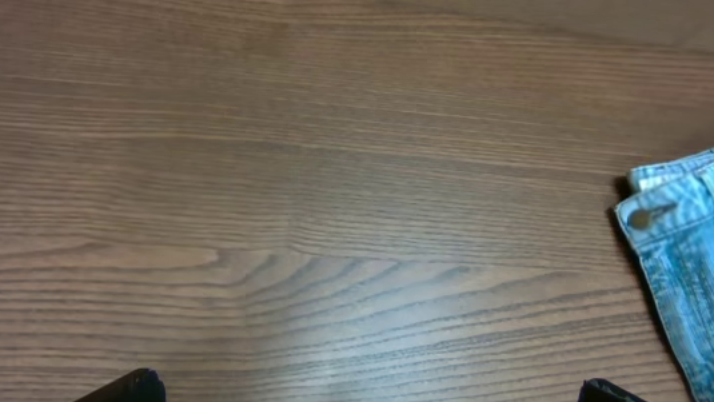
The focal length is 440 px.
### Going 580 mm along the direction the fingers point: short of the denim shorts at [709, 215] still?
no

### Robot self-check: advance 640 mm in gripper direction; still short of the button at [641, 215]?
no

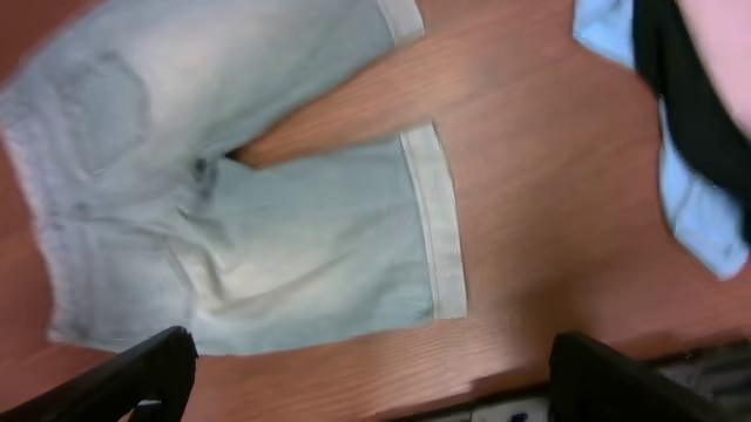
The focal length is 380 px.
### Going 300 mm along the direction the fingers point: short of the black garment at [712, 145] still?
no

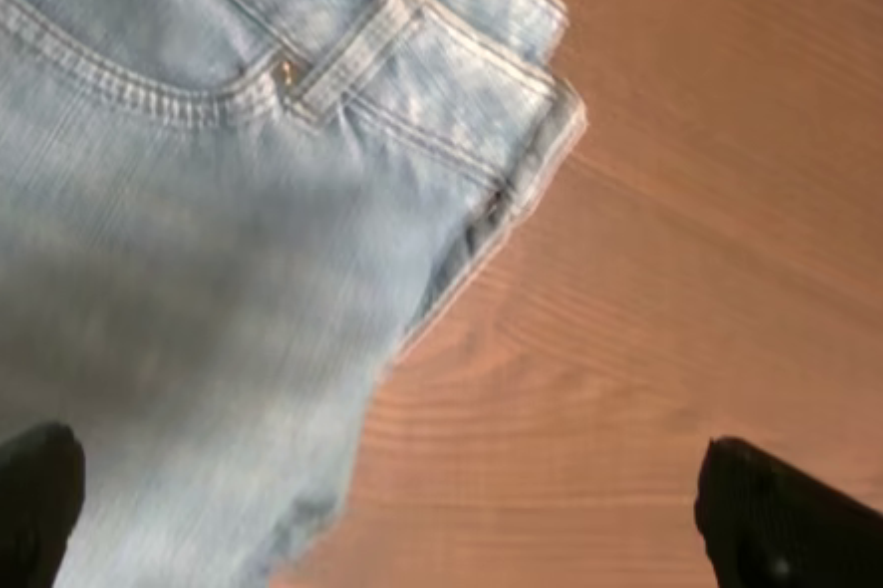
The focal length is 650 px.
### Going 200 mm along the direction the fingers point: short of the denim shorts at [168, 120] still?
no

